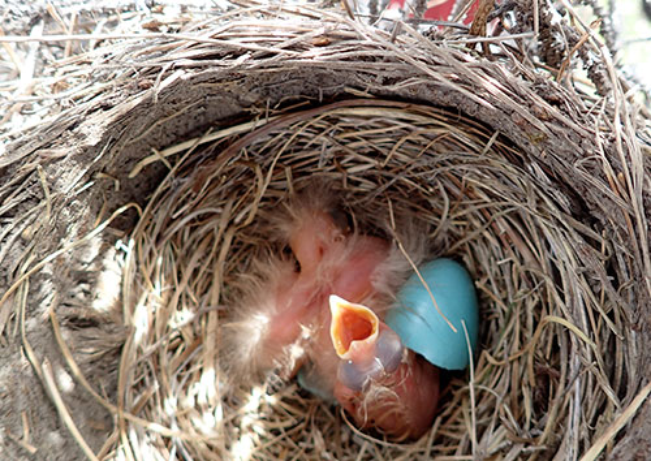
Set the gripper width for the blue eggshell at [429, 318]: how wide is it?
About 2.0 centimetres.
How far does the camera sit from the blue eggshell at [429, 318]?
About 18.6 centimetres.
